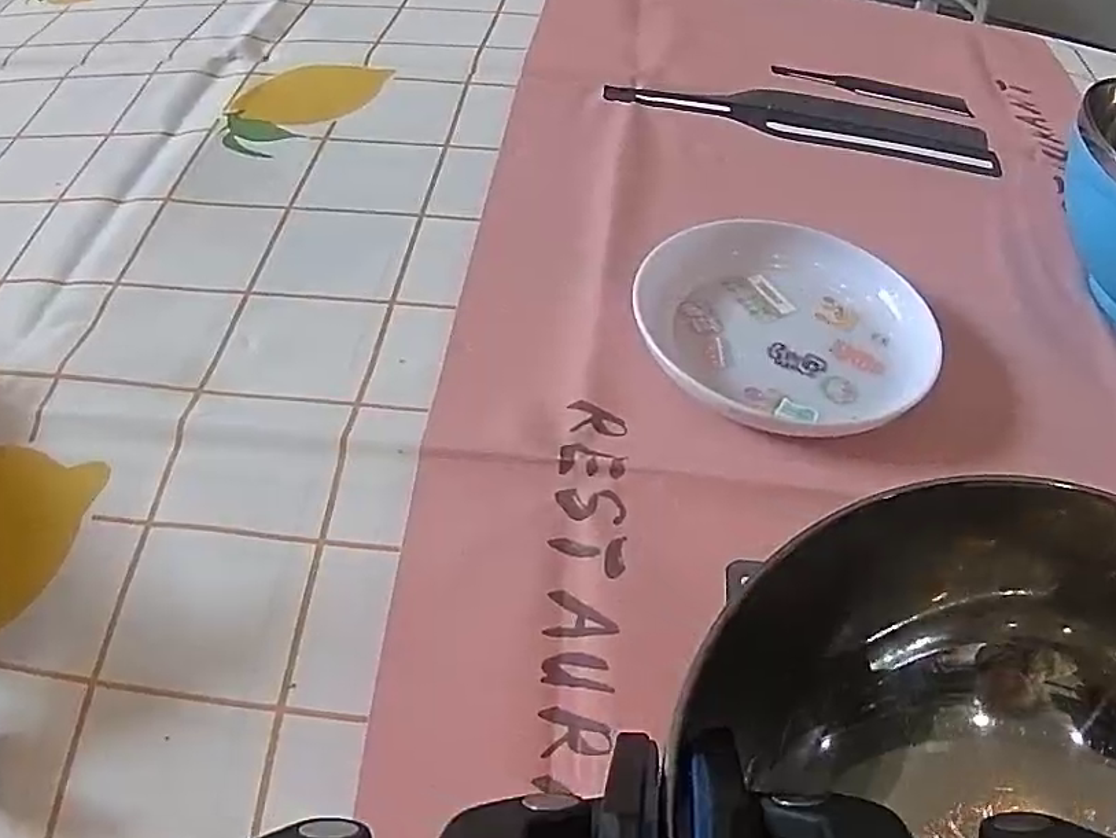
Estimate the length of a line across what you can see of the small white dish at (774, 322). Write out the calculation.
Real span ≈ 9.8 cm
Edge pixels: (633, 291), (939, 367)
Apparent span = √((939 - 633)² + (367 - 291)²) = 315 px
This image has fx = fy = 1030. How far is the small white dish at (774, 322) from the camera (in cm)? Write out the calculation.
Distance from the camera = focal length · real span / apparent span = 1030 · 9.8 / 315 = 32.0 cm
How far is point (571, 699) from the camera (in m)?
0.23
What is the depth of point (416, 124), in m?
0.38
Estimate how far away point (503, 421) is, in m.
0.28
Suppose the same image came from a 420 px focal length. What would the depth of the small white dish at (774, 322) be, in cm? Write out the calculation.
Distance from the camera = focal length · real span / apparent span = 420 · 9.8 / 315 = 13.1 cm
